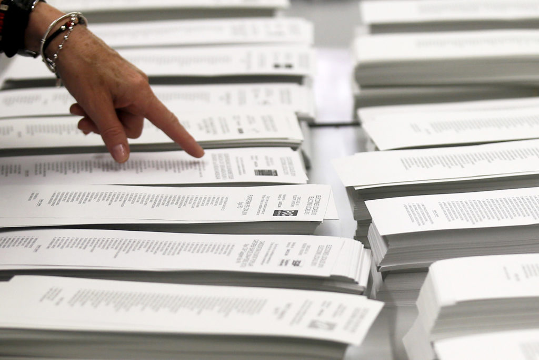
Operator: For this image, determine the depth of the stack of ballot paper at (205, 31).
A) 418.2 centimeters B) 853.5 centimeters C) 204.9 centimeters D) 100.4 centimeters
Robot: D
